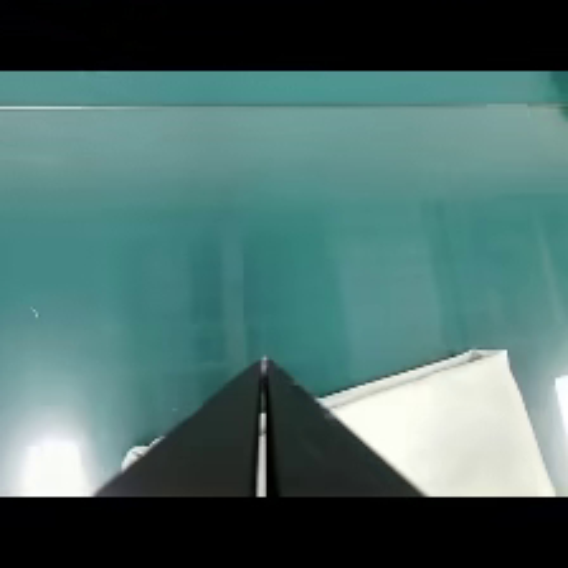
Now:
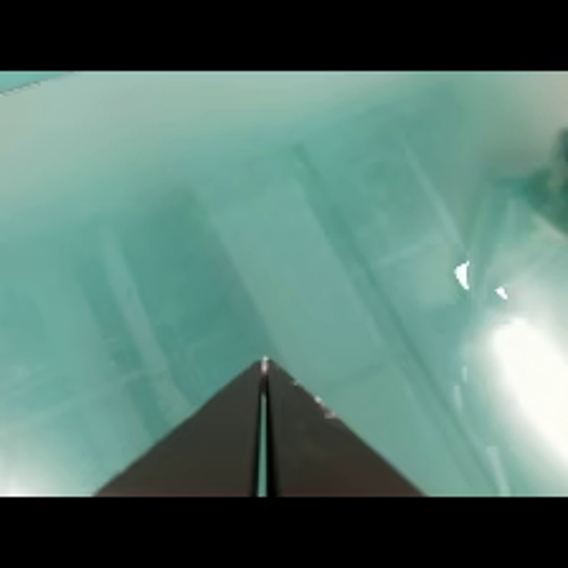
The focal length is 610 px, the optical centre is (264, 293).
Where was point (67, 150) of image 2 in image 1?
[361, 178]
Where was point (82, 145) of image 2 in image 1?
[375, 177]
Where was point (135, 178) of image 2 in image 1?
[413, 221]
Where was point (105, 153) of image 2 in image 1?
[392, 190]
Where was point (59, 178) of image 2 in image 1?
[349, 201]
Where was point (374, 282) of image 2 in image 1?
out of view
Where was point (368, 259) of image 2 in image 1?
out of view
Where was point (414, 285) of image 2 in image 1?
out of view
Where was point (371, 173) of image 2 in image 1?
out of view
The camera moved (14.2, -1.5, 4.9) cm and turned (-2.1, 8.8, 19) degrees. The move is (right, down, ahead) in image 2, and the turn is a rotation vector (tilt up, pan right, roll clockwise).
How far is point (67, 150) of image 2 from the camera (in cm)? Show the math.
In image 1: (361, 178)
Lens distortion: small
With the camera's turn undone = (361, 178) rotated by (2.1, -8.8, -19) degrees = (222, 146)
Parallax in x = 222 - 67 = 155 px
Pixels from centre = 222 - 264 = -42 px
Depth = (focal length · move right - pixels from centre · move ahead) / parallax = (610 · 14.2 - (-42) · 4.9) / 155 = (8662 - (-205.8)) / 155 = 8867.8 / 155 = 57.2 cm
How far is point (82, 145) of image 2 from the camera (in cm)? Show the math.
In image 1: (375, 177)
Lens distortion: small
With the camera's turn undone = (375, 177) rotated by (2.1, -8.8, -19) degrees = (235, 141)
Parallax in x = 235 - 82 = 153 px
Pixels from centre = 235 - 264 = -29 px
Depth = (focal length · move right - pixels from centre · move ahead) / parallax = (610 · 14.2 - (-29) · 4.9) / 153 = (8662 - (-142.1)) / 153 = 8804.1 / 153 = 57.5 cm
